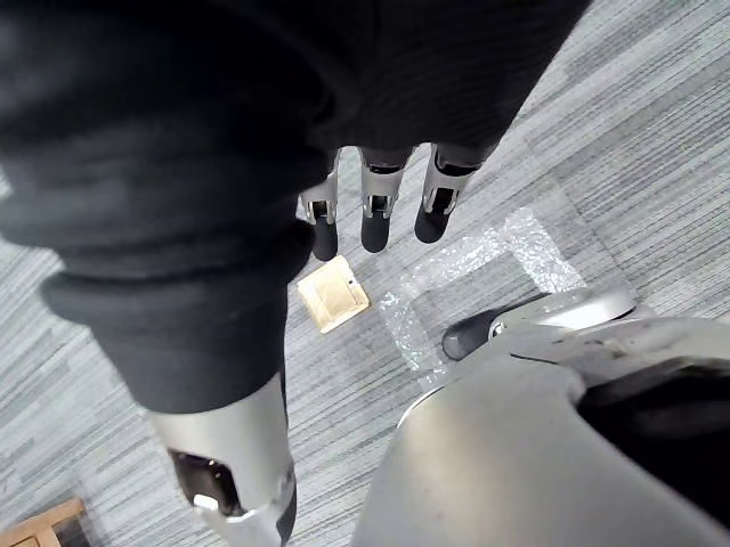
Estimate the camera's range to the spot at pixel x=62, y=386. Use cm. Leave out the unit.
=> 84.6
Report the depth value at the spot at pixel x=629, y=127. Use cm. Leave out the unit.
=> 53.8
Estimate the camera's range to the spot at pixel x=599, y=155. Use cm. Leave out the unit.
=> 54.8
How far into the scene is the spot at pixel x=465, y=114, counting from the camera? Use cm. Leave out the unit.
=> 7.1
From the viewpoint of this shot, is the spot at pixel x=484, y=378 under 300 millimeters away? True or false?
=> True.
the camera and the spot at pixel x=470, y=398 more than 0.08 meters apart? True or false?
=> True.
